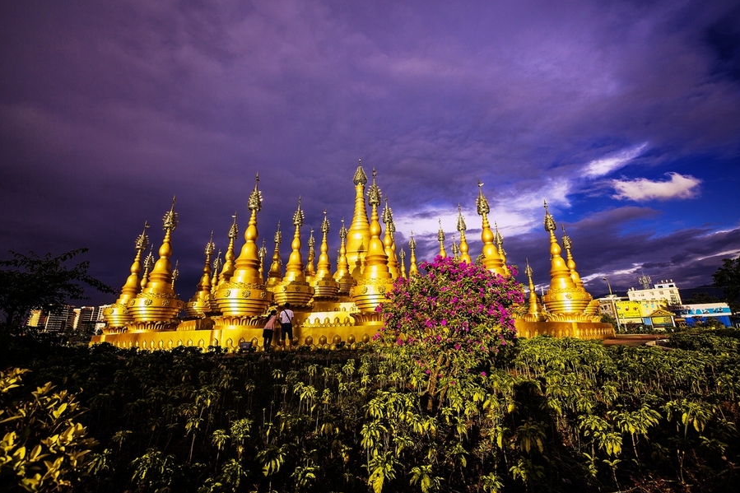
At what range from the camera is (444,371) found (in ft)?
23.9

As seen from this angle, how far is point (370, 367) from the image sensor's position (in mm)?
9863

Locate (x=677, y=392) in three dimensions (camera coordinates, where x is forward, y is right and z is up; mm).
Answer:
(7739, 7321, -3480)

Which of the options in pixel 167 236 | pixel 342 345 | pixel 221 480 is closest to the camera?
pixel 221 480

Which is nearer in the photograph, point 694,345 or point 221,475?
point 221,475

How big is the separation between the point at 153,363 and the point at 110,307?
645 inches

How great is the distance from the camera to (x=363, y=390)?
6909 mm

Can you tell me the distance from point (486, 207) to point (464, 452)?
893 inches

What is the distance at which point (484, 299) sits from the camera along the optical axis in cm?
758

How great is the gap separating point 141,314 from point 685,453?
22043mm

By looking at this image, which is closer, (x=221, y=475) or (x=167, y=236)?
(x=221, y=475)

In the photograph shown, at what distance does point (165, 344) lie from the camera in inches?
619

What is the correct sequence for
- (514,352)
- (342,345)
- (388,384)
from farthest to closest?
(342,345)
(514,352)
(388,384)

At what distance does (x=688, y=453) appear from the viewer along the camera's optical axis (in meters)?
4.88

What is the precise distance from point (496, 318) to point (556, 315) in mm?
18301

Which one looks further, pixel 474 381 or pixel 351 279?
pixel 351 279

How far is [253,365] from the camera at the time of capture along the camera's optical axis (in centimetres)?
919

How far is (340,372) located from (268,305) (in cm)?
919

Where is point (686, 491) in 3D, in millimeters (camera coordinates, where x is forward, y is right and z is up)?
(3997, 3873, -3004)

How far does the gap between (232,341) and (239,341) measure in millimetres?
306

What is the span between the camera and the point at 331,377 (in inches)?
347

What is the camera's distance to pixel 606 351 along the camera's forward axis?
1067 cm

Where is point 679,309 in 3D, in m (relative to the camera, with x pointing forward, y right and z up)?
(74.67, 71.37, -14.78)
